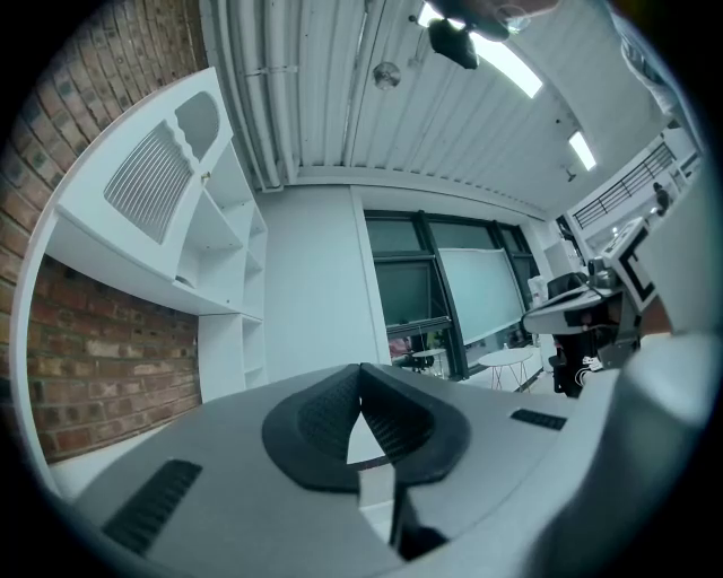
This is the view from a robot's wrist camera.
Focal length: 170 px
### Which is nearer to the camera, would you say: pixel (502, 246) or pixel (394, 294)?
pixel (394, 294)

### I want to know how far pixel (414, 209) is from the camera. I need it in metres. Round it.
2.2 m

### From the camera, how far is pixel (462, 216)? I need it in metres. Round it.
2.4 m

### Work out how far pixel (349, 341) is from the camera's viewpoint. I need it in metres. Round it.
1.2 m

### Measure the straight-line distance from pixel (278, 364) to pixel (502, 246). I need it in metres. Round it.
3.7 m

